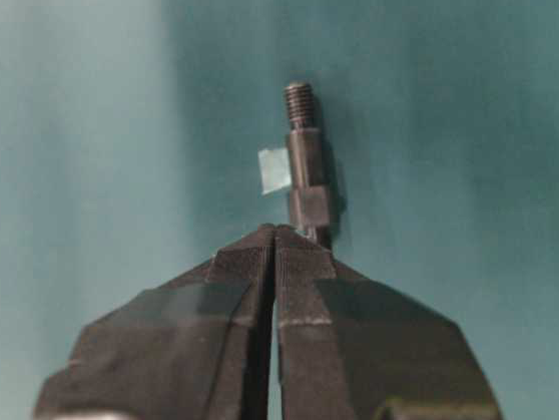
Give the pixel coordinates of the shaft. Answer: (305,165)
